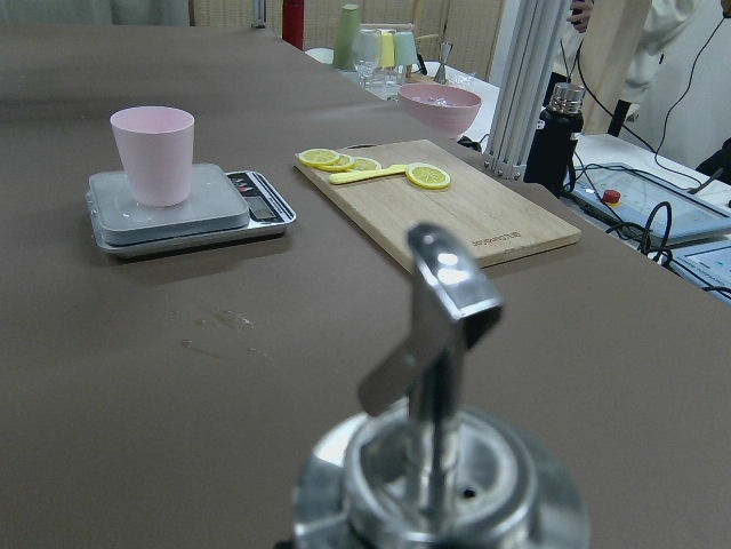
To line the silver pourer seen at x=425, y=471 up vertically with the cup in the picture, must the silver pourer slide to the right?
no
If the camera moved only as far as the cup is away, would it still fall short of the silver pourer?
no
To bring the silver pourer toward the cup, should the gripper drag it rightward in the image?
no
Rebuilding this photo as paper cutout layers, should the silver pourer be placed behind the cup?
no
